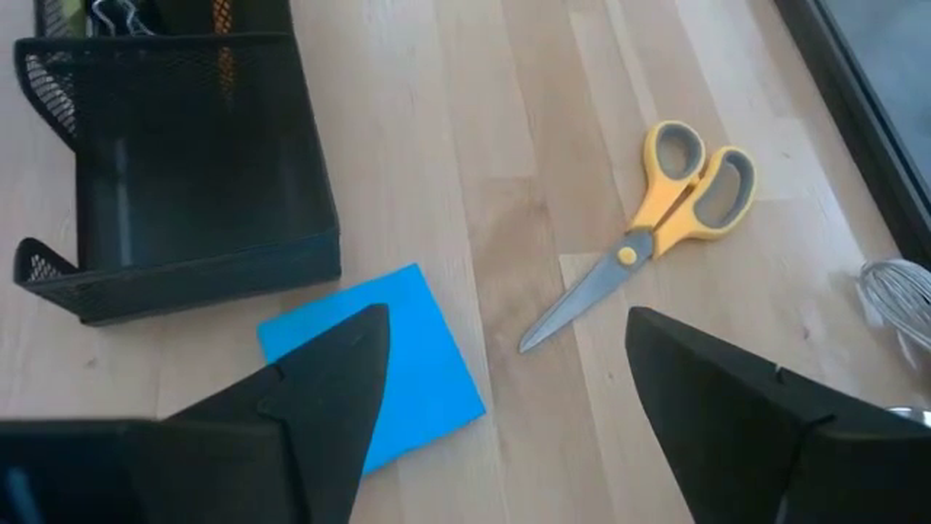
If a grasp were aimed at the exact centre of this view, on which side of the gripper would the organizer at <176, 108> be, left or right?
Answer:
Left
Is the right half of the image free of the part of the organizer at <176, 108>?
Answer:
Yes
